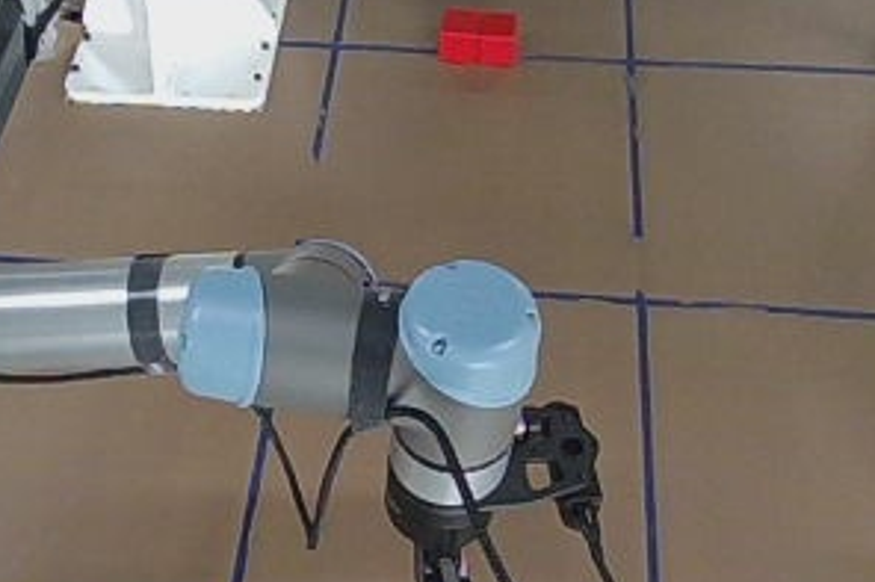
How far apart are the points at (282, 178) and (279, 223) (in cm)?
7.1
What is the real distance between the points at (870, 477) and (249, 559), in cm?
63.0
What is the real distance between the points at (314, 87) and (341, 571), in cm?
67.4
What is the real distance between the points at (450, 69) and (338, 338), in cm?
94.1
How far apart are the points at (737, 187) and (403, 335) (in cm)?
87.2
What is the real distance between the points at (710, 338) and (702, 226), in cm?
16.0
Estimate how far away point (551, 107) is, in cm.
141.1
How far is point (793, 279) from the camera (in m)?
1.260
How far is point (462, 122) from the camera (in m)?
1.400
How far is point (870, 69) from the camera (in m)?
1.459
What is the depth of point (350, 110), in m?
1.409
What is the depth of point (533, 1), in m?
1.538
